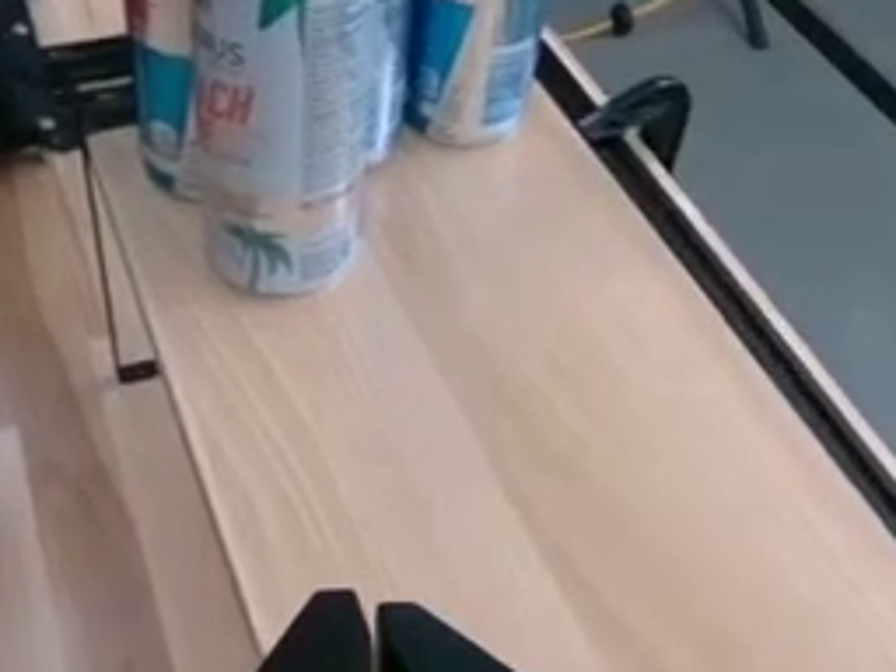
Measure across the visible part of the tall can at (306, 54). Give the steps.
Real size ≈ 5.7 cm
Edge pixels: (193, 56), (382, 53)
Size in the image = √((382 - 193)² + (56 - 53)²) = 189 px
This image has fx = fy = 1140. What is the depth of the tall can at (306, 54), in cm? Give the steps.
Depth = focal length × real size / size in the image = 1140 × 5.7 / 189 = 34.4 cm
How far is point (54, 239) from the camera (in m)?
0.650
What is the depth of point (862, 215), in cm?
190.4
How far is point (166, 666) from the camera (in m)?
0.482
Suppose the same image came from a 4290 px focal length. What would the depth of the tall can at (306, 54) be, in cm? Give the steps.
Depth = focal length × real size / size in the image = 4290 × 5.7 / 189 = 129.4 cm
